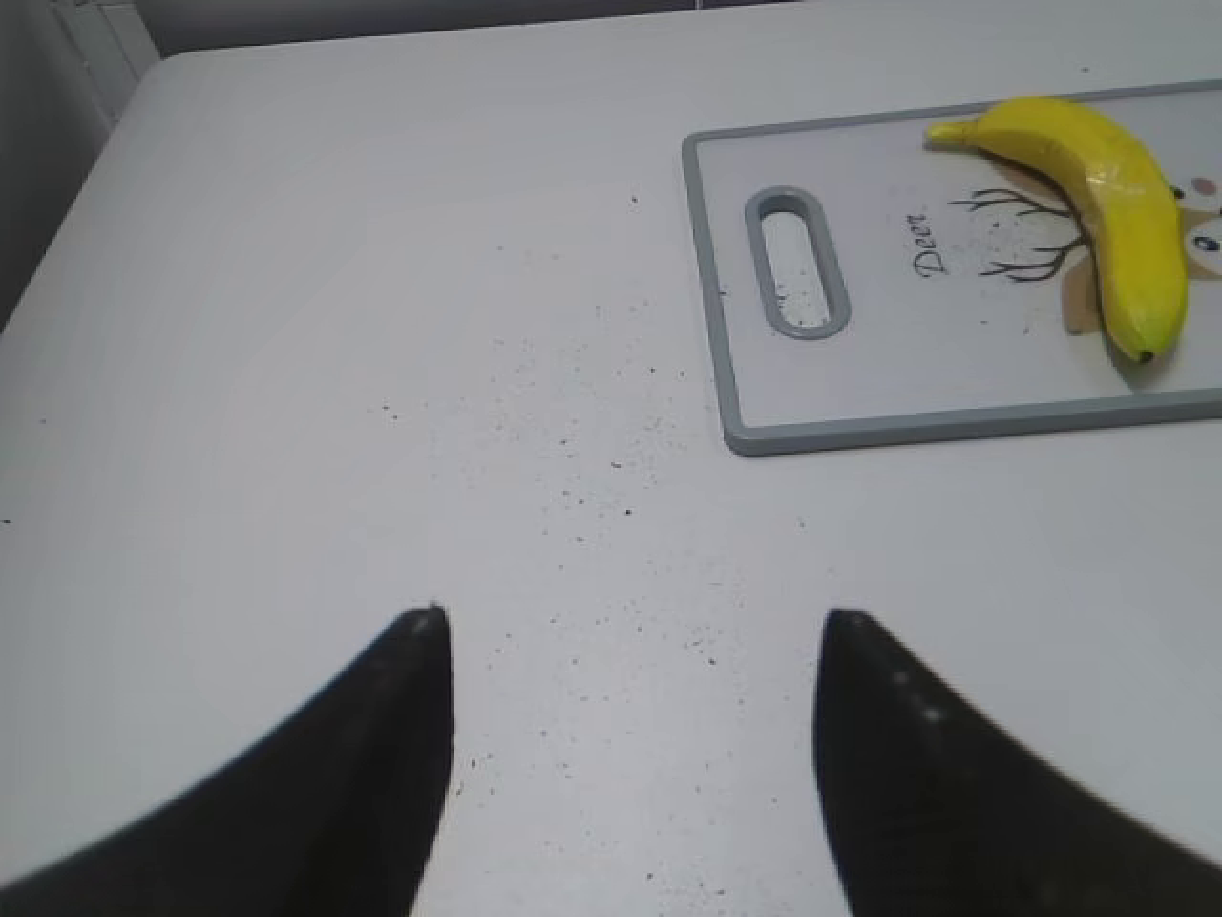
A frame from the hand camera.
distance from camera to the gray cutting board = 44.4 cm
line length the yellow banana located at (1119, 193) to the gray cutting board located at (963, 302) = 8.5 cm
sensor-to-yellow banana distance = 43.7 cm
